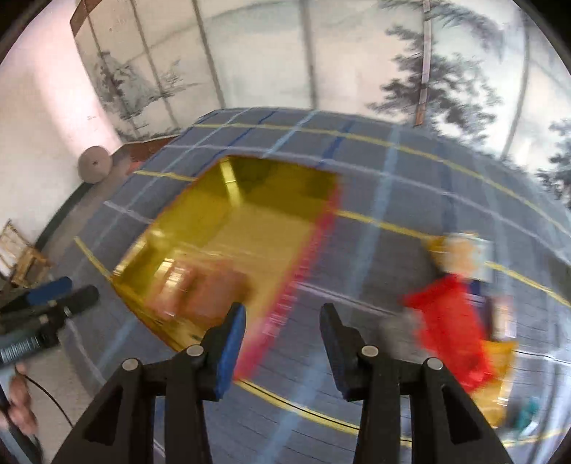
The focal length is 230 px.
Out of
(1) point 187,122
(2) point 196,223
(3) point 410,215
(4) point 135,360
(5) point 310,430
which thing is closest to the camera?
(4) point 135,360

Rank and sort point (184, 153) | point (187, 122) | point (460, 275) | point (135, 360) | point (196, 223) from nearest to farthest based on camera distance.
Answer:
point (135, 360), point (460, 275), point (196, 223), point (184, 153), point (187, 122)

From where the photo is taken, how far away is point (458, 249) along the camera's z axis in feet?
0.58

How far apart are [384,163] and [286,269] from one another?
250 mm

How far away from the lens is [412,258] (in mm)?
220

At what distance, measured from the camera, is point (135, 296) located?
0.22 metres

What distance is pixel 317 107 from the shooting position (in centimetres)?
95.4

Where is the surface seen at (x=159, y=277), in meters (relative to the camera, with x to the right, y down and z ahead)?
(-0.139, 0.048, 0.216)

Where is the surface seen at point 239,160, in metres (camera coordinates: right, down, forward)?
(-0.065, -0.103, 0.305)

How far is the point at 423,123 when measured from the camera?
2.436 ft

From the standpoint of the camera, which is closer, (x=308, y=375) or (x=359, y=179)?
(x=308, y=375)

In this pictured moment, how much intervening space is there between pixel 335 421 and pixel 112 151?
3.33 meters

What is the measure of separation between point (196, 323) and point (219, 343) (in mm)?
129

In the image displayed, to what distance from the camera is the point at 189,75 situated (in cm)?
96.0

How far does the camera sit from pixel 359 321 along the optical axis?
0.19 metres

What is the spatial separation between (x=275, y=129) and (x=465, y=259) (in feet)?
1.43

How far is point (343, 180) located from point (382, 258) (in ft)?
0.46

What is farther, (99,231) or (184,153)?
(184,153)

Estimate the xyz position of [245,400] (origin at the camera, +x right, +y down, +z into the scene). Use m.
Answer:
(-0.033, 0.142, 0.149)

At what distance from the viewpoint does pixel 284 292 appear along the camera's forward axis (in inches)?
6.71

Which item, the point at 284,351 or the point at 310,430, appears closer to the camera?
the point at 310,430

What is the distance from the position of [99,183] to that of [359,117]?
9.313 feet

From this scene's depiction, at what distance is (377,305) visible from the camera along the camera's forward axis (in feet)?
0.63
